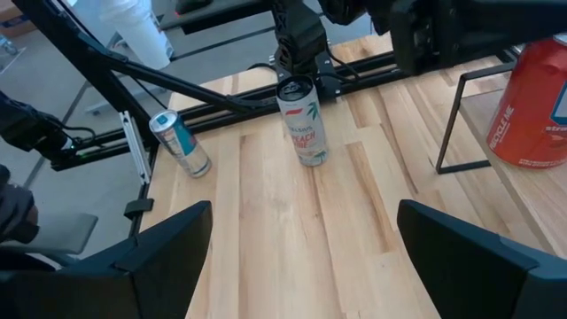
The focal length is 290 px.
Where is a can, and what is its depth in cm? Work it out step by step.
Location: (296, 91)
Edges: (287, 124), (320, 117)
Size in the image = √((320 − 287)² + (124 − 117)²) = 34 px
Actual size ≈ 4.9 cm
Distance = focal length × actual size / size in the image = 290 × 4.9 / 34 = 41.8 cm
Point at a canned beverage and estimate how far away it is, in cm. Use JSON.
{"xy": [172, 133], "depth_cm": 47.4}
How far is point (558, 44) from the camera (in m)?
0.186
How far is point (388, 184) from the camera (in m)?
0.445
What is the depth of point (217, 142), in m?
0.608
